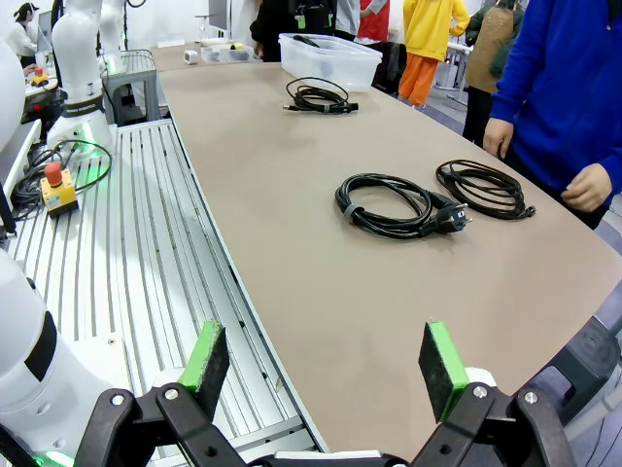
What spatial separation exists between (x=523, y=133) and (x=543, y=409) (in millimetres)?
887

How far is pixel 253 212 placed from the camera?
423 millimetres

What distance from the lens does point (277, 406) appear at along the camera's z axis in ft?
1.224

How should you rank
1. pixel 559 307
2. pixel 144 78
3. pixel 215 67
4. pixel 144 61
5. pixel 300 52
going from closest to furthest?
pixel 559 307 < pixel 300 52 < pixel 215 67 < pixel 144 78 < pixel 144 61

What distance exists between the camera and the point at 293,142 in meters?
0.590

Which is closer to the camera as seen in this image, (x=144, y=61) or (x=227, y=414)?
(x=227, y=414)

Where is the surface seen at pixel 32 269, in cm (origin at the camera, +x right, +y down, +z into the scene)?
(-50.5, 4.7, 48.2)

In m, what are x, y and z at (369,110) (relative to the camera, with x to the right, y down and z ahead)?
(0.133, -0.316, 0.784)

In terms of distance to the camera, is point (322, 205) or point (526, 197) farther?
point (526, 197)

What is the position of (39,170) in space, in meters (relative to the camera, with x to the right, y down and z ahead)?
(-0.707, -0.188, 0.689)

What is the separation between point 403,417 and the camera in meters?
0.242

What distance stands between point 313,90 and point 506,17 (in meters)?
2.386

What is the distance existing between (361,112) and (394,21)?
12.101ft

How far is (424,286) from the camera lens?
1.165ft

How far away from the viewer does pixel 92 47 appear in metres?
0.652

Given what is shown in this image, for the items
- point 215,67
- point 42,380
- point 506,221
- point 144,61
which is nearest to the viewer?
point 42,380

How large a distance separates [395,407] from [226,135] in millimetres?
520

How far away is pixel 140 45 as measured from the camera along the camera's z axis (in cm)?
280.9

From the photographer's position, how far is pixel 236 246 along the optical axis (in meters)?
0.371

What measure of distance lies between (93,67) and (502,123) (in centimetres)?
106.4

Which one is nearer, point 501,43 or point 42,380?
point 42,380

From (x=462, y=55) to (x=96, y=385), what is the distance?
590.7cm

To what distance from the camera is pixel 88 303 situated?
1.488ft
